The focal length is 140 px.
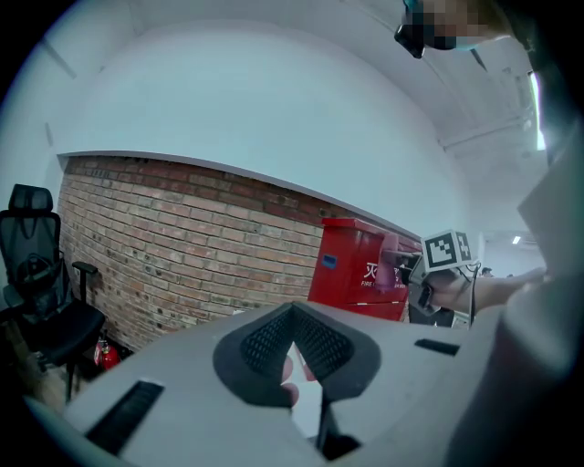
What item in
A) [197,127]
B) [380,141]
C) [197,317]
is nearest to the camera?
[197,127]

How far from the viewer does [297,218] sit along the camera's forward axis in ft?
2.436

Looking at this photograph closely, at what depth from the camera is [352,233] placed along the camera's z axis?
33.8 cm

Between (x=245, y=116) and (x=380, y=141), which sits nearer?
(x=245, y=116)

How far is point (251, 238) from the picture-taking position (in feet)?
2.247

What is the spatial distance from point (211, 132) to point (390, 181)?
1.006 metres

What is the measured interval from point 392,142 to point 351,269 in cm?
100.4

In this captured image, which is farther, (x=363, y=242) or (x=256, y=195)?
(x=256, y=195)

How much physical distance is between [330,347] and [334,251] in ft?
1.161

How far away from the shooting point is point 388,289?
0.986ft

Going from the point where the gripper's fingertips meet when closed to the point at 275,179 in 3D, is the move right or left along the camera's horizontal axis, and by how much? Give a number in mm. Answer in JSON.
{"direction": "left", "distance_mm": 76}

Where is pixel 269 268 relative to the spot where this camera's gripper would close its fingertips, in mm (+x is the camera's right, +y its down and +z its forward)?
(-119, 132, 603)

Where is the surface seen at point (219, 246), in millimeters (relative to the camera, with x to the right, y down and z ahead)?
(-357, 65, 645)

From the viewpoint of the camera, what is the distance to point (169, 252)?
57.6 cm

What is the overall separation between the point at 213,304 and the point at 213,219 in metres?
0.452

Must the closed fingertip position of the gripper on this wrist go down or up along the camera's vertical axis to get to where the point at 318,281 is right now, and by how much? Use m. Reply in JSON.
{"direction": "down", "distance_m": 0.110}

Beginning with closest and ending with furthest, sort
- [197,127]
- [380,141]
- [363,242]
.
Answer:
[363,242]
[197,127]
[380,141]

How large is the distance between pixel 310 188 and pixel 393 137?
827 millimetres

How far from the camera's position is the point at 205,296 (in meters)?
0.627

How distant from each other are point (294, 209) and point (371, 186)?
1.505ft

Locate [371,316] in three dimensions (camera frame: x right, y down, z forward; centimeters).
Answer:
(25.2, 25.6, 35.4)

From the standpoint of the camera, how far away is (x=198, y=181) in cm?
60.3

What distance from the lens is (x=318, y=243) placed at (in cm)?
78.0

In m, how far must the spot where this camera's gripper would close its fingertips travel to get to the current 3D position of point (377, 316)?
0.424

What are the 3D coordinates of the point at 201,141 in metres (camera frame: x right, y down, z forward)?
(-0.380, -0.391, 0.461)

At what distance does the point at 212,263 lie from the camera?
636 mm

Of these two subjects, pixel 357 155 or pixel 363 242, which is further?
pixel 357 155
